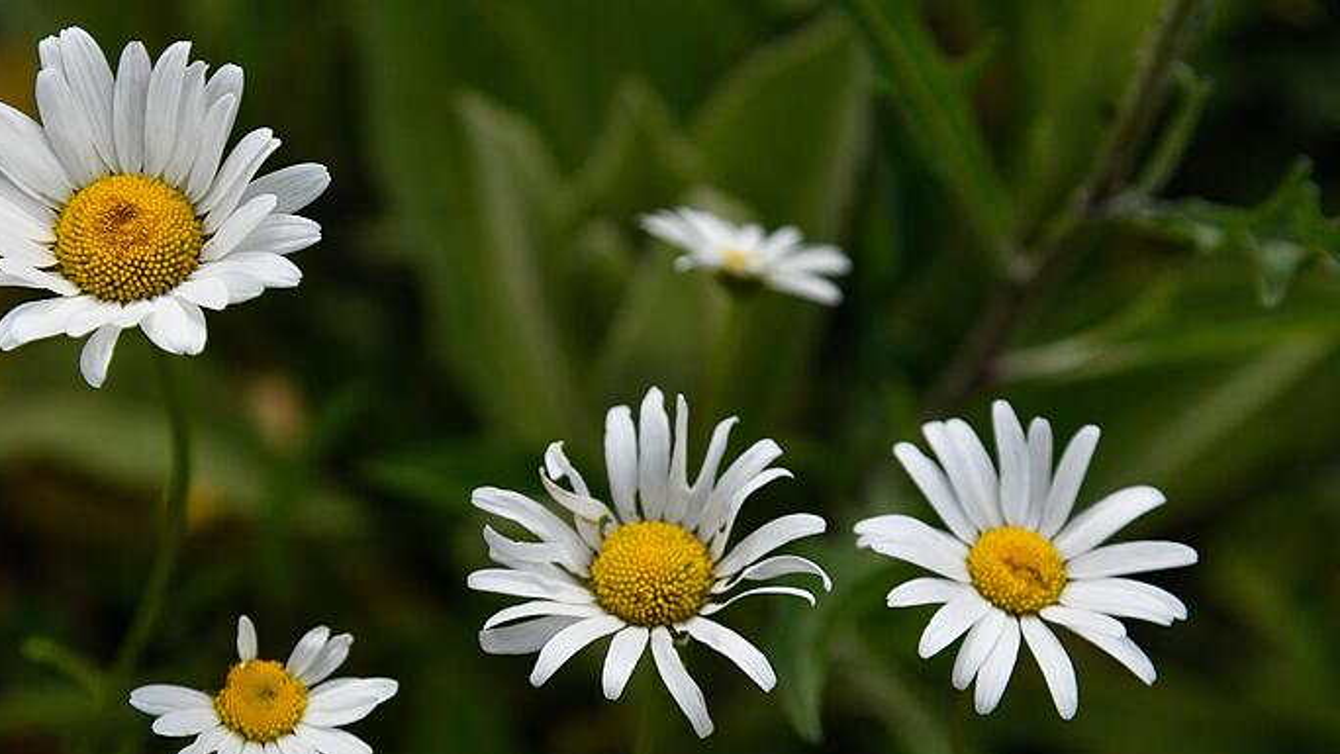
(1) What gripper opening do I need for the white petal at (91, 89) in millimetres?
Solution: Around 5 millimetres
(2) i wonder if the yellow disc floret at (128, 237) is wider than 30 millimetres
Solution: No
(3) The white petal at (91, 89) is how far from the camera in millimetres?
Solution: Around 308 millimetres
